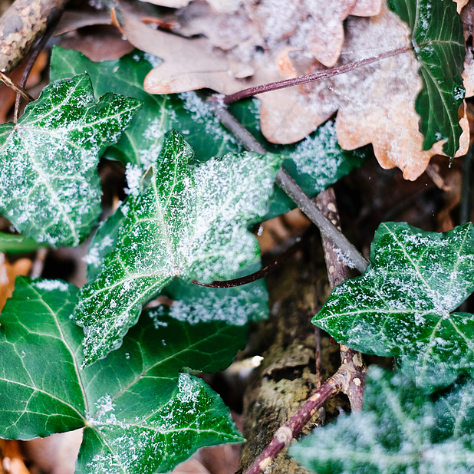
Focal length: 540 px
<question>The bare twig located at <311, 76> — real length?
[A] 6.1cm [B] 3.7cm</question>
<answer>[B] 3.7cm</answer>
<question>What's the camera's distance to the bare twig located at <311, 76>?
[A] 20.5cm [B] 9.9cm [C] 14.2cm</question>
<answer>[B] 9.9cm</answer>
